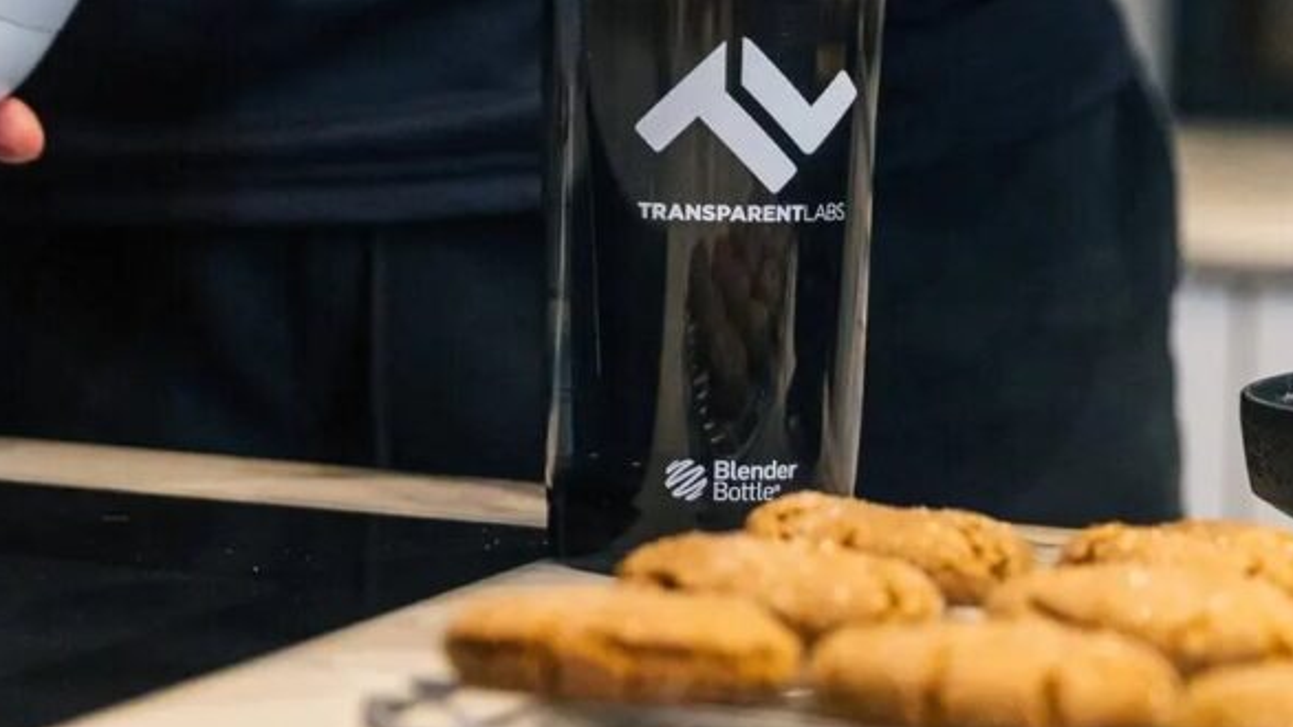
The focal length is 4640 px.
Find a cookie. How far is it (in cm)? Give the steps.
Position in the image: (994, 679)
Endpoints: (809, 670), (1175, 692)
Span in the image = √((1175 - 809)² + (692 - 670)²) = 367 px
Physical span ≈ 7.0 cm
Depth = focal length · physical span / span in the image = 4640 · 7.0 / 367 = 88.5 cm
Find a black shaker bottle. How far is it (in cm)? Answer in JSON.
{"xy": [710, 126], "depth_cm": 108.3}
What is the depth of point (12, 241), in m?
1.402
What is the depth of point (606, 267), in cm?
110.0
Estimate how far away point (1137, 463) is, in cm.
143.7
